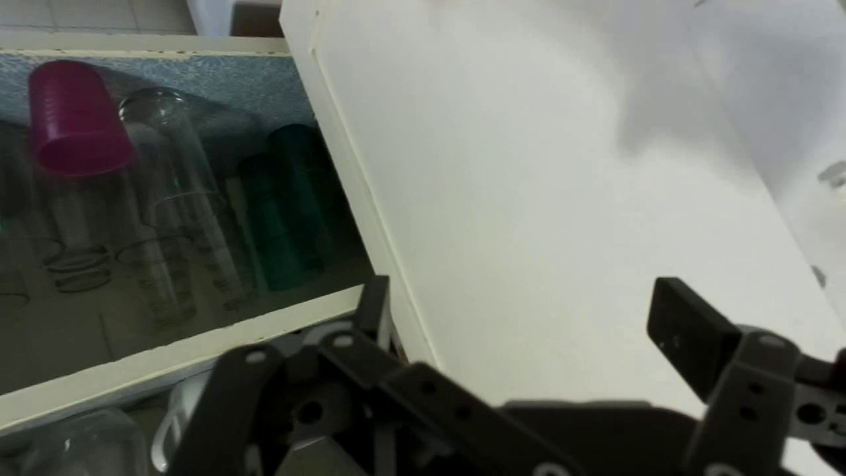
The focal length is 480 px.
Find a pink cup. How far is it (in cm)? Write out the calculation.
Position in the image: (78, 119)
Edge pixels: (60, 60), (89, 175)
Size in pixels = sqrt((89 - 60)^2 + (175 - 60)^2) = 119 px
Physical size ≈ 10.4 cm
Depth = focal length * physical size / size in pixels = 480 * 10.4 / 119 = 41.9 cm
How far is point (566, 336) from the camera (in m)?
0.336
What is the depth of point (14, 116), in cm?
47.5
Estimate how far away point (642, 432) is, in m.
0.088
